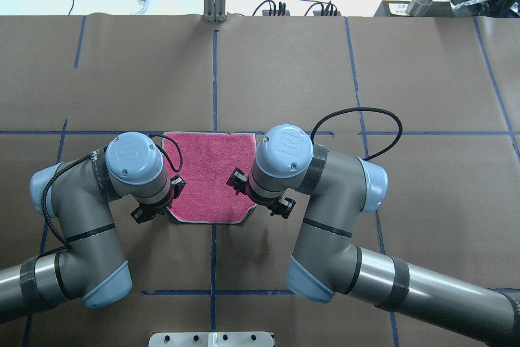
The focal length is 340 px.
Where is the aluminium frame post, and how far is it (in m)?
(214, 10), 0.991 m
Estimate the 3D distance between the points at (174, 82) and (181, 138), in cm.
17.7
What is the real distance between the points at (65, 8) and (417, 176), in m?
1.232
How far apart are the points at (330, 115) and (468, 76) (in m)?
0.440
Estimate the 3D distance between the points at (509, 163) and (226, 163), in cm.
73.4
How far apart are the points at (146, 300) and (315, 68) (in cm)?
76.5
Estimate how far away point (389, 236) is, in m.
0.799
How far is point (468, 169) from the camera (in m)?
0.860
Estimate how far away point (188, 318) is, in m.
0.737
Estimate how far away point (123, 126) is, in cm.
90.1
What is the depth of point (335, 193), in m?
0.486
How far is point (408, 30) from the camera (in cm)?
102.7
